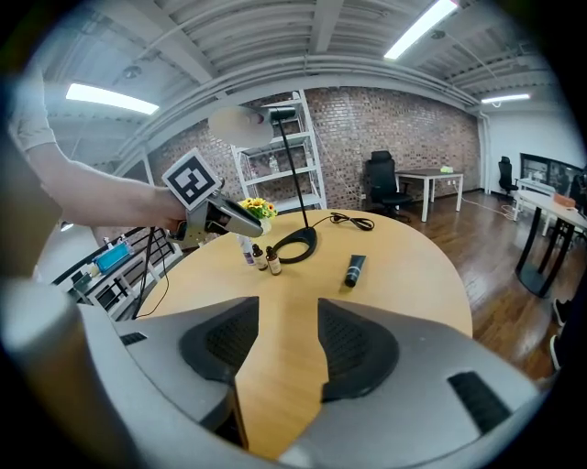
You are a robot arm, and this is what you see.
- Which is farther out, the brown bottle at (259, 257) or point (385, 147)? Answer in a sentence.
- Ranking the brown bottle at (259, 257) and point (385, 147) by depth, the farther comes out as point (385, 147).
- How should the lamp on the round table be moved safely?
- Hold it by its base and stem, minding the cord
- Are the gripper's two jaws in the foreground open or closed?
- The two jaws are open, with a gap between them.
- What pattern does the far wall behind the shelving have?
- A brick pattern
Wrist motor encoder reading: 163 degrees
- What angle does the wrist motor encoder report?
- 163 degrees
